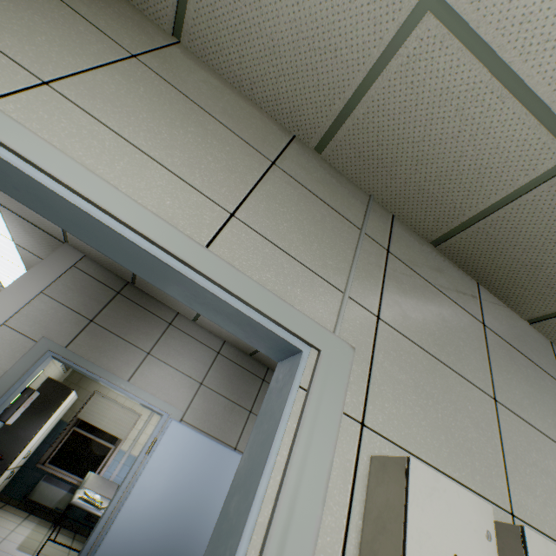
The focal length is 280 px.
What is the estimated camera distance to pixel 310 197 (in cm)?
149

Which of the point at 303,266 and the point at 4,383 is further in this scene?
the point at 4,383

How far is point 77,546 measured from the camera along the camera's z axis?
5.30 m

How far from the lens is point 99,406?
23.3 feet

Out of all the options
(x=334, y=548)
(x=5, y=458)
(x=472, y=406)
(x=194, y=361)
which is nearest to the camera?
(x=334, y=548)

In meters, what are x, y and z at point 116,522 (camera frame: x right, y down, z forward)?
(-1.60, 2.43, 2.77)

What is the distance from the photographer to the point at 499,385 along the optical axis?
1532 millimetres

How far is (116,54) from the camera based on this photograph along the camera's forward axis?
128 centimetres

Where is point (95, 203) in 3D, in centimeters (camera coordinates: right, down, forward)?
(-58, -24, 89)

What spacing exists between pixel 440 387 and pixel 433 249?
975 millimetres

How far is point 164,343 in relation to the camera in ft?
12.6

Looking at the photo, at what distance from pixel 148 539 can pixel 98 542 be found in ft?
1.47

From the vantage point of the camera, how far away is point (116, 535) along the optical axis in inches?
107

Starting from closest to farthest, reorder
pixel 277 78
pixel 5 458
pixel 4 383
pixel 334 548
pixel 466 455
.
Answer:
pixel 334 548
pixel 466 455
pixel 277 78
pixel 4 383
pixel 5 458

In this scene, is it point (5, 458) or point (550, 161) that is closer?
point (550, 161)

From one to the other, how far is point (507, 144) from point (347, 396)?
1449 millimetres

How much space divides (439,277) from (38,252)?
5431 millimetres

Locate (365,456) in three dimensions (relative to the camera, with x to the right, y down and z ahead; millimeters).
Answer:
(299, 611, 952)

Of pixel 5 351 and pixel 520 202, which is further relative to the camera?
pixel 5 351

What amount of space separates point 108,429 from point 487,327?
8.39 metres

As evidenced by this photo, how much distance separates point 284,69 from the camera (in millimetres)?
1481

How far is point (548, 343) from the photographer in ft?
6.88

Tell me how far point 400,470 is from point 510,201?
1.56 meters
